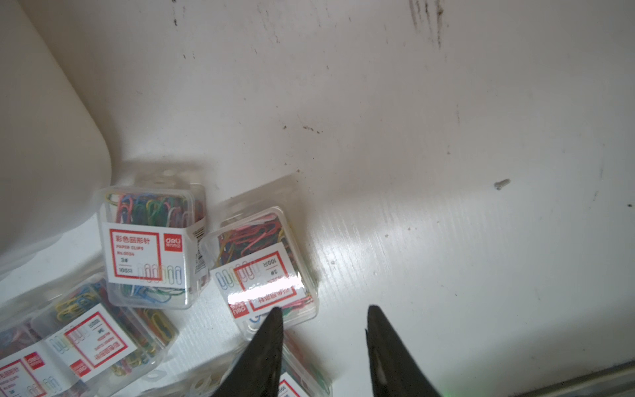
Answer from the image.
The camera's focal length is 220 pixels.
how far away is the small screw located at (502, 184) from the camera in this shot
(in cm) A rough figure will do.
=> 14 cm
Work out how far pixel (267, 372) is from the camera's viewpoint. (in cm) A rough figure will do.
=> 8 cm
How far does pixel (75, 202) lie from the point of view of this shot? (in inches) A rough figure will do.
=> 5 in
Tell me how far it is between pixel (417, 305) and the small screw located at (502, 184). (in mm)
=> 94 mm
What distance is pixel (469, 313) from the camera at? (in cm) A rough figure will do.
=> 16 cm
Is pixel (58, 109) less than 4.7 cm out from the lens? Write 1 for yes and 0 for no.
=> 0
